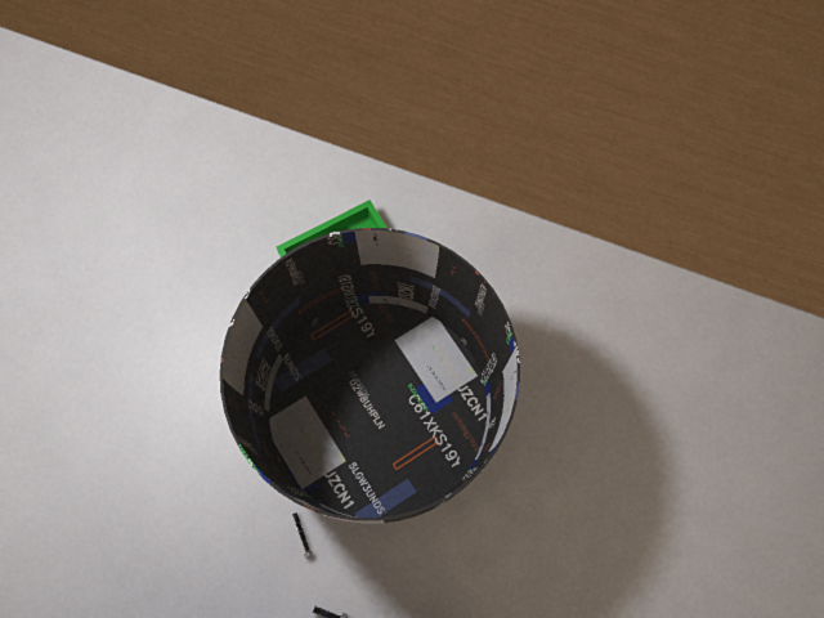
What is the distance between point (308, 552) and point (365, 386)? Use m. 0.115
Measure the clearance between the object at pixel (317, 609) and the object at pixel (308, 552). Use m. 0.029
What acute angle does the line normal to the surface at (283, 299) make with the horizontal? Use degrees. 2
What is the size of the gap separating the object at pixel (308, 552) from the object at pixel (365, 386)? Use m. 0.012
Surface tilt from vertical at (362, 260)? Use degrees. 2
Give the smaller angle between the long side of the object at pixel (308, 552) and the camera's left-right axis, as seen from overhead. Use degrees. 68
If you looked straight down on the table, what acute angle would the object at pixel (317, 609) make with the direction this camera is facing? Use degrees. 71
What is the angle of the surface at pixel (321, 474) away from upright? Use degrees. 90
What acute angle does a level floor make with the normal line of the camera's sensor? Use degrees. 73
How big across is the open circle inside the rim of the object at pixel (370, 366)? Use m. 0.160
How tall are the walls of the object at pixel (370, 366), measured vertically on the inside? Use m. 0.119
